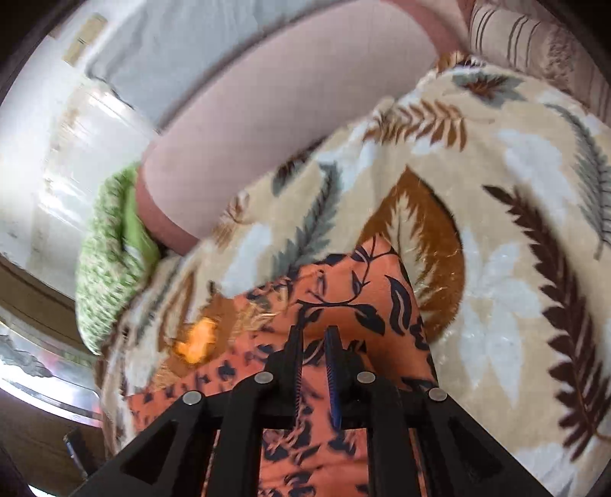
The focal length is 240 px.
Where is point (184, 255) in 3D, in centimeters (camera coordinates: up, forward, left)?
(2.8, 45.6, 26.8)

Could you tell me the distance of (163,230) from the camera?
0.418 metres

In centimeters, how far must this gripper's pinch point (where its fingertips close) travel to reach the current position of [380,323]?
4.5

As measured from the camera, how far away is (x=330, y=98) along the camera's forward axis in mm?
297

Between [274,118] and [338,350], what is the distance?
0.353 metres

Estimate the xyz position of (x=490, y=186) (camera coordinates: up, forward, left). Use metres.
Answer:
(0.071, 0.149, -0.157)

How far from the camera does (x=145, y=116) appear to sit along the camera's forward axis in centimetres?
34.5

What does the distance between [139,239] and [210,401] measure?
0.486 m

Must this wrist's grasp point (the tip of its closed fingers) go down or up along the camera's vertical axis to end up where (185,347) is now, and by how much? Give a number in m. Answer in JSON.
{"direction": "down", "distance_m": 0.070}

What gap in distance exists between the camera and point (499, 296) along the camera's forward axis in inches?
4.74

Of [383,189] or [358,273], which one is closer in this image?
[358,273]

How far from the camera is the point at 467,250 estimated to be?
5.78 inches

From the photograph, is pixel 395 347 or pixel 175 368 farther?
pixel 175 368

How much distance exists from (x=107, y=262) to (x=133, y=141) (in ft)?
1.264

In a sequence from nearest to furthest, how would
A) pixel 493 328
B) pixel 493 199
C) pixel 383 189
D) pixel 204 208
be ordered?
pixel 493 328 < pixel 493 199 < pixel 383 189 < pixel 204 208

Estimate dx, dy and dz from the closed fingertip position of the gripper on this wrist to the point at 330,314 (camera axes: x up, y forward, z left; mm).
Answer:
(5, 31, -14)

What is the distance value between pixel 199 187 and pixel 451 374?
435 mm

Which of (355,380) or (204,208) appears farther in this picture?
(204,208)

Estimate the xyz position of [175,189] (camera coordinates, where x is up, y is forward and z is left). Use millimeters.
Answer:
(147, 367, 246)

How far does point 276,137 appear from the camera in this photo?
331 mm

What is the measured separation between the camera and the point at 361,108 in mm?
308

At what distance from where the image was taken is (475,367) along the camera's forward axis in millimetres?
112

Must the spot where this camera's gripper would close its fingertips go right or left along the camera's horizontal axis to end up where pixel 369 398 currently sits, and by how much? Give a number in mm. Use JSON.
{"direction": "right", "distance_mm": 19}

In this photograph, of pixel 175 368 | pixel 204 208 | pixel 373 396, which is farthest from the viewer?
pixel 204 208

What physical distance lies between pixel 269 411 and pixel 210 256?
34.2cm

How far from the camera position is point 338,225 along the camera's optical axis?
0.233 meters

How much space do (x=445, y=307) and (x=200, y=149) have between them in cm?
41.1
